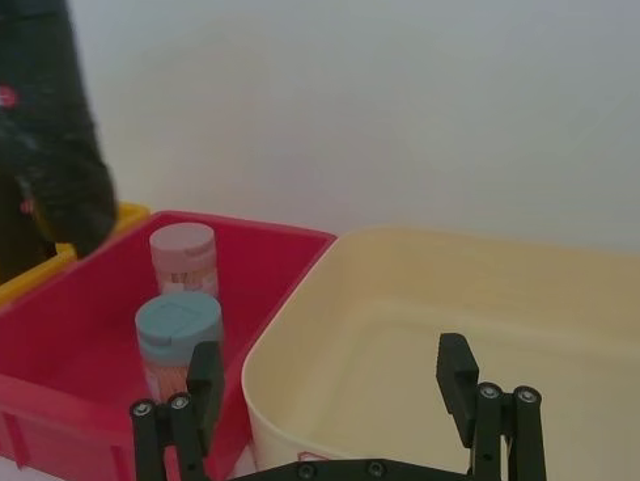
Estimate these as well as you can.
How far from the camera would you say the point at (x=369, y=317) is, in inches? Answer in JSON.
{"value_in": 17.3}
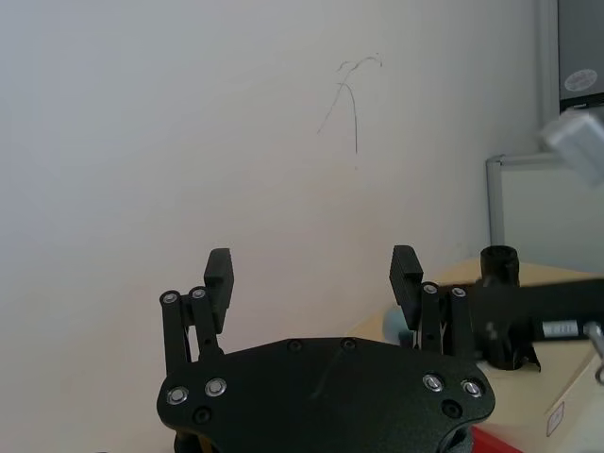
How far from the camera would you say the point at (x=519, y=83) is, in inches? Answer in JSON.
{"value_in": 42.2}
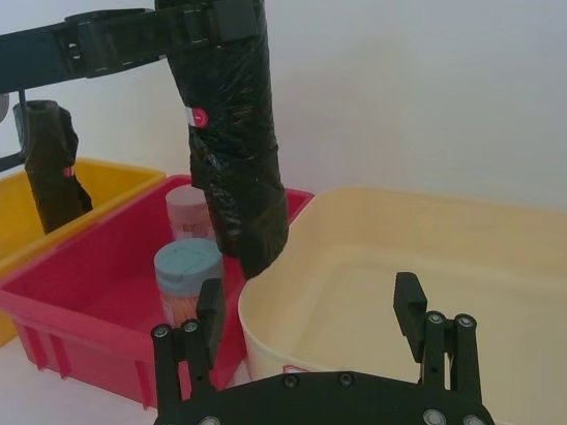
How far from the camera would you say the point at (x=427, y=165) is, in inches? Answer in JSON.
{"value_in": 18.6}
